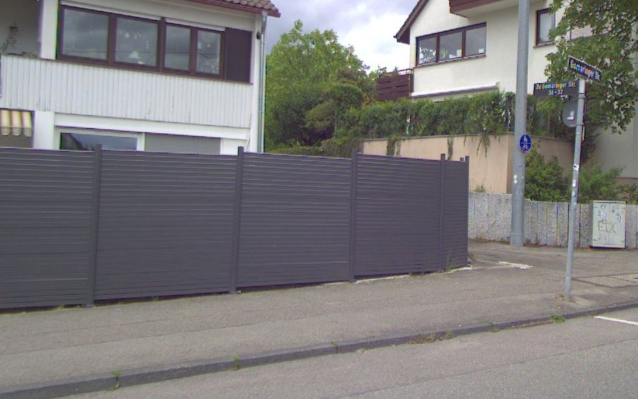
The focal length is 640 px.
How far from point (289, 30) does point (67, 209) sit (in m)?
25.4

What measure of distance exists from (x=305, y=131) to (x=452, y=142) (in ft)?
33.2

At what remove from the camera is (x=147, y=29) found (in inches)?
757

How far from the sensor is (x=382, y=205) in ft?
33.2

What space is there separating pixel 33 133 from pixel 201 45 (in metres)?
7.05

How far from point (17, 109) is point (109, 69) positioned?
2.06 metres

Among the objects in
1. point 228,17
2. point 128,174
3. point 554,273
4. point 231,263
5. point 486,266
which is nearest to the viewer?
point 128,174

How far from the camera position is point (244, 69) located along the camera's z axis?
16.5m

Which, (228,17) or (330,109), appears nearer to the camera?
(228,17)

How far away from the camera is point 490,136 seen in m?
17.4

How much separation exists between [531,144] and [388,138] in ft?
16.4

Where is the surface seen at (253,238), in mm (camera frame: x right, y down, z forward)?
(-885, 514, 9080)

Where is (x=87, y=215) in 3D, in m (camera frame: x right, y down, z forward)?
(-2.80, 0.18, 8.12)

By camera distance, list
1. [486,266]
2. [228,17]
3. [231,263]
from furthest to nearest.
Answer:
[228,17]
[486,266]
[231,263]

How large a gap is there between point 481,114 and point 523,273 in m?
8.16

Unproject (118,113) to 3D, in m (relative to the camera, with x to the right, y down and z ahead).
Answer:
(-4.58, -1.92, 15.16)

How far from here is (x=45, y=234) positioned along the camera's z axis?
802 centimetres

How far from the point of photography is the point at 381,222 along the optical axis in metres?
10.1

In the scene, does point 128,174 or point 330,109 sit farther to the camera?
point 330,109

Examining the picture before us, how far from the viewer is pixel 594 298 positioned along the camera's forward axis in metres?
8.38

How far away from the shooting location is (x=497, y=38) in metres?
22.6

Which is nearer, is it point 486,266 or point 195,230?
point 195,230

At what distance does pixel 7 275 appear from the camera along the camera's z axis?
7.85 m
